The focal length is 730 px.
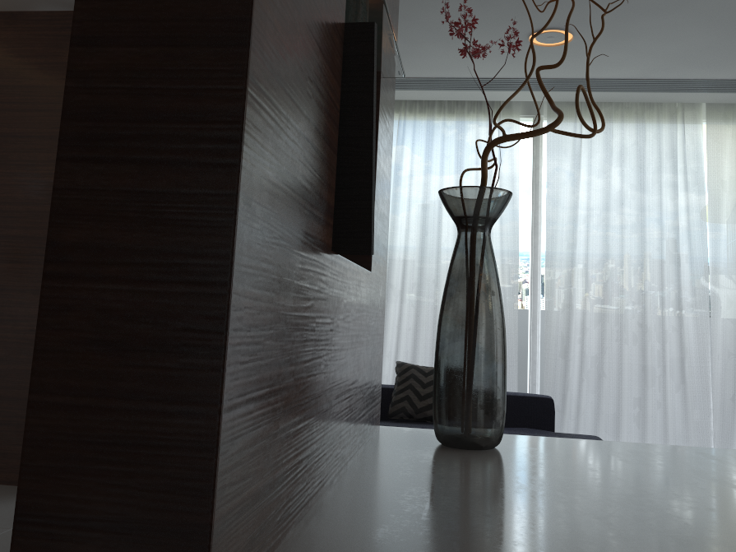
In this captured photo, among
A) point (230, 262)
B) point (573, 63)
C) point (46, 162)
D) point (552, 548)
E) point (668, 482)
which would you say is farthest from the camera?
point (573, 63)

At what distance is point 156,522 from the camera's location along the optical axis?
1.27 ft

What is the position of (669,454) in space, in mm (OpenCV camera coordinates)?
(402, 236, 985)

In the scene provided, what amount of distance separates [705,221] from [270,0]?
17.0 ft

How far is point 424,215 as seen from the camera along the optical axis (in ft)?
17.4

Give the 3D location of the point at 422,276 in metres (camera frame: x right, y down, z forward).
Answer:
(0.39, 0.00, 5.29)

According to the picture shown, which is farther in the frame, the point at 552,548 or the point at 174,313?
the point at 552,548

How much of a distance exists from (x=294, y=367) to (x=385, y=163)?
1.80 ft

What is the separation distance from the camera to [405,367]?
464 cm

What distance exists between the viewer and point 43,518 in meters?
0.40

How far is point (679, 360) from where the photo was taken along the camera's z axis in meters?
4.97

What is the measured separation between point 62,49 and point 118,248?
4.10 meters

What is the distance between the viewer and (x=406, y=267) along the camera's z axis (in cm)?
535

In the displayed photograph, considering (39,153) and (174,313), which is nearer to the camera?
(174,313)

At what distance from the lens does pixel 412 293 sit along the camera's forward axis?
17.6 ft

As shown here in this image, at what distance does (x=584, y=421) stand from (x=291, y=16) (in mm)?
5004

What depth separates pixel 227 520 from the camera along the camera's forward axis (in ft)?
1.33

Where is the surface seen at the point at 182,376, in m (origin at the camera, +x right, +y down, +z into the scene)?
(-0.10, 0.05, 0.39)

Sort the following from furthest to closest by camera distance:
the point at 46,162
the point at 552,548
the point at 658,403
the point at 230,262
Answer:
the point at 658,403
the point at 46,162
the point at 552,548
the point at 230,262

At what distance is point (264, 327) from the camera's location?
0.46 meters

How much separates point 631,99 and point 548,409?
2256 mm

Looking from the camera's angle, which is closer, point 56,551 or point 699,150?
point 56,551

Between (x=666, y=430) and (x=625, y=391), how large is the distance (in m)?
0.36
